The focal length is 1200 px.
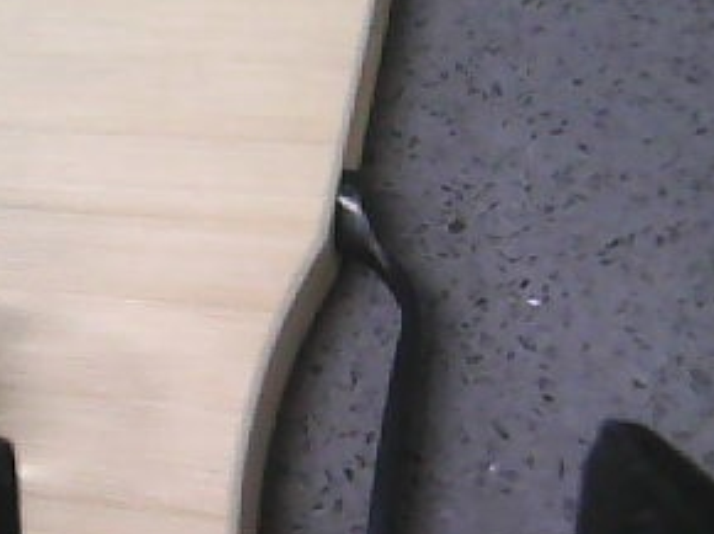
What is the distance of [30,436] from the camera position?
0.224 meters

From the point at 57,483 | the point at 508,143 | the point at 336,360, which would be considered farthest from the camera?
the point at 508,143

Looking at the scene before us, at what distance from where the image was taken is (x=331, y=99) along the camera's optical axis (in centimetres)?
25.5

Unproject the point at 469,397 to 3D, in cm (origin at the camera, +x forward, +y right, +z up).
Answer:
(23.6, 2.2, -2.5)

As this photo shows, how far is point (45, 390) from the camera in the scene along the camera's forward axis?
0.229m

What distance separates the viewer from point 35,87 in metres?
0.269

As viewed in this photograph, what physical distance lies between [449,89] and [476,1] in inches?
1.08

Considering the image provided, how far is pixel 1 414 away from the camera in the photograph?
0.228 metres

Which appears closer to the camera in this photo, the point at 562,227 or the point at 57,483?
the point at 57,483

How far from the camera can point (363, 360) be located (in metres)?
0.243

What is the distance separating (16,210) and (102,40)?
0.156 ft

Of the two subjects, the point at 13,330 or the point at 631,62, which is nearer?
the point at 13,330

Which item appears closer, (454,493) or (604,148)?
(454,493)

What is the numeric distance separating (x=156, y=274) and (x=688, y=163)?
0.113m

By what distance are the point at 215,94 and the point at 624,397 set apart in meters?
0.106

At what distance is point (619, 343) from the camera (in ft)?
0.779

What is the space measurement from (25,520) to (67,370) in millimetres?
29

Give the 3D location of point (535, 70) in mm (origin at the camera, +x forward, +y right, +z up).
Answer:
(274, 41, 45)

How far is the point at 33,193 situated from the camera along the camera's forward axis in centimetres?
25.4

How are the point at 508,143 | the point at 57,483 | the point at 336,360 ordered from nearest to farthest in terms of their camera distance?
1. the point at 57,483
2. the point at 336,360
3. the point at 508,143

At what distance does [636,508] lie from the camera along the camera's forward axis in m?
0.101

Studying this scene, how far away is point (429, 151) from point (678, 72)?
58mm

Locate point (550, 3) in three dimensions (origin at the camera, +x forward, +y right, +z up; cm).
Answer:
(28.3, 4.6, 6.2)
